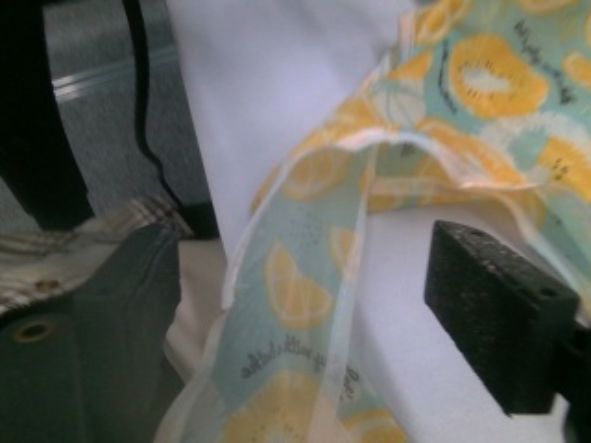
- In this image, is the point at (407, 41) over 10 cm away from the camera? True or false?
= true
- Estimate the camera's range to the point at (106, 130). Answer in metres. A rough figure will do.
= 1.04
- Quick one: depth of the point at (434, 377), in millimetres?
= 137
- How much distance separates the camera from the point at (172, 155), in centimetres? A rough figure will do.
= 98
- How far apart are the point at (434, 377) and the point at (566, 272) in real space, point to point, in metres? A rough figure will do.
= 0.06
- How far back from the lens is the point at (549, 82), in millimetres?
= 186
